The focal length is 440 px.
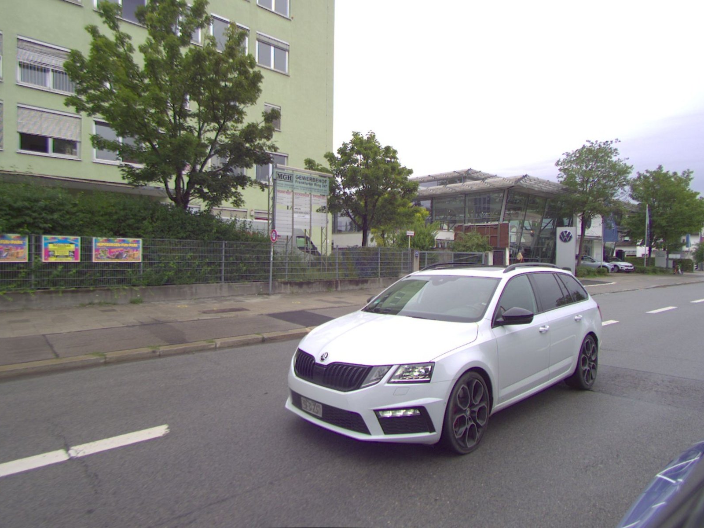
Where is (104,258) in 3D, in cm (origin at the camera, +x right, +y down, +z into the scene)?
(-637, -15, 1081)

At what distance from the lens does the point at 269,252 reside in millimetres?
14718

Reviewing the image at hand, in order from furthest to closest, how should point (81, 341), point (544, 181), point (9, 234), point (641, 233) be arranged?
1. point (641, 233)
2. point (544, 181)
3. point (9, 234)
4. point (81, 341)

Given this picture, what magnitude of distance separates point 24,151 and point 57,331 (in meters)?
17.3

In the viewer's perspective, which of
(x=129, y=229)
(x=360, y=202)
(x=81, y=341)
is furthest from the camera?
(x=360, y=202)

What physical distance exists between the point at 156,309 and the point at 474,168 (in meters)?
44.7

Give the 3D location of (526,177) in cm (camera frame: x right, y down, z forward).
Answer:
(1294, -621, 3361)

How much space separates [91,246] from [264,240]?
5406mm

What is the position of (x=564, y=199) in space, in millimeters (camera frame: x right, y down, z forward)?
(17242, -5071, 36940)

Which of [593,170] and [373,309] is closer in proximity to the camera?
[373,309]

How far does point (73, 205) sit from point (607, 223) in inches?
1590

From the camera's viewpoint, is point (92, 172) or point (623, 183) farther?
point (623, 183)

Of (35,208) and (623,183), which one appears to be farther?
(623,183)

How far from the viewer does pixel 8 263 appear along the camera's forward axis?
30.9ft

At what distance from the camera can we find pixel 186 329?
325 inches

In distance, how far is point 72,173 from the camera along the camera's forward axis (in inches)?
721

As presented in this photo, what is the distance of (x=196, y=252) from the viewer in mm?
12882

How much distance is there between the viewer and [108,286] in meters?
10.8

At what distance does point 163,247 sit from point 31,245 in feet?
10.6

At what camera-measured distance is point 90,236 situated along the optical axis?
10.7 meters

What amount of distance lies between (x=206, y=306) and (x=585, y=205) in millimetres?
34585

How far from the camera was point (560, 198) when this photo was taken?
125ft

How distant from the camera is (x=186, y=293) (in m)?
12.4
